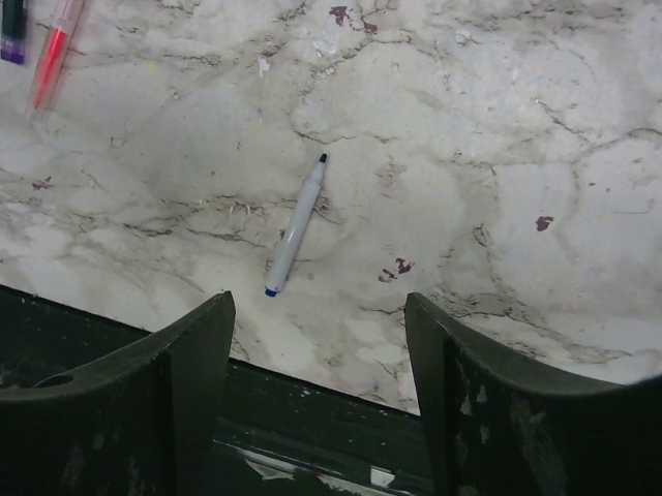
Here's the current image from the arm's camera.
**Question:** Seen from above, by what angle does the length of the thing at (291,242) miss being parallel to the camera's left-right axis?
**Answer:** 67 deg.

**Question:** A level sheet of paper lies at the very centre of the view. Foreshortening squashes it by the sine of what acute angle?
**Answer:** 73 deg.

